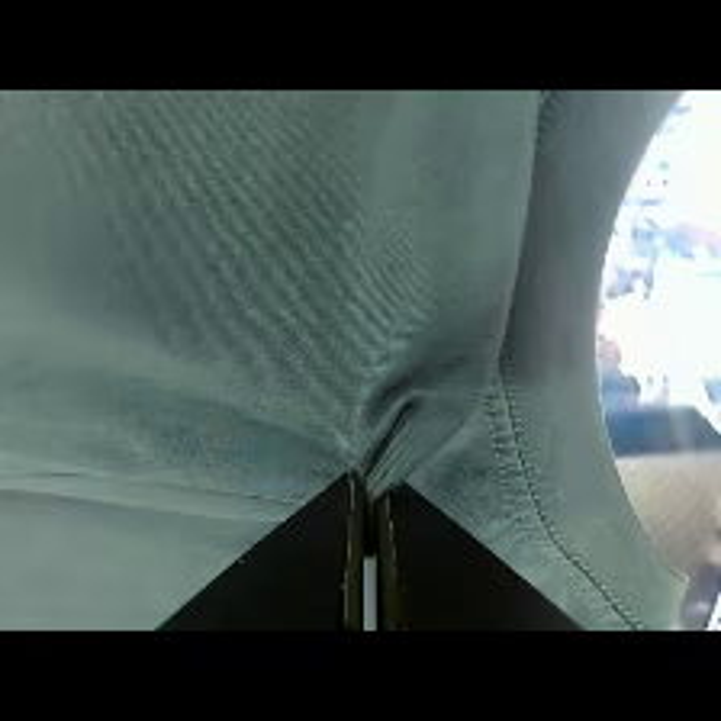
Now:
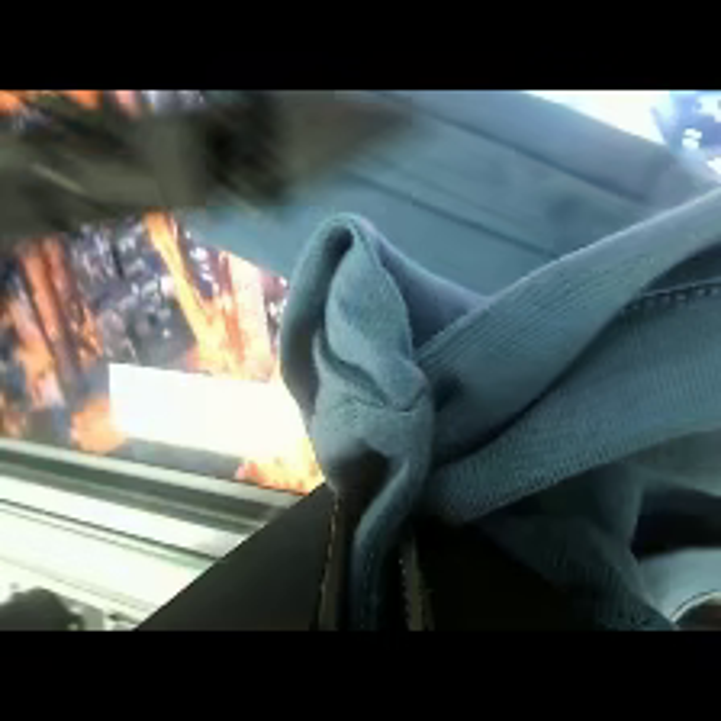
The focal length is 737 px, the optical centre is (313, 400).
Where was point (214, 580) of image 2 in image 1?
on the gripper
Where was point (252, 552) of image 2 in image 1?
on the gripper
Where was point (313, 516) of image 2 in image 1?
on the gripper
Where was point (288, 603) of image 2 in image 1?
on the gripper
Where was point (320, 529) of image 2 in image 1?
on the gripper
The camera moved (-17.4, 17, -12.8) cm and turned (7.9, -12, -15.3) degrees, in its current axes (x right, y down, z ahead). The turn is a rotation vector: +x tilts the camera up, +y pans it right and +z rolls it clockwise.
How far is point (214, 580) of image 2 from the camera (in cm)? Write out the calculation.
Same point in image 1: it moves with the camera, so can't triangulate
Estimated depth ≈ 11.7 cm
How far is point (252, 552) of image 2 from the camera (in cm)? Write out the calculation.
Same point in image 1: it moves with the camera, so can't triangulate
Estimated depth ≈ 12.9 cm
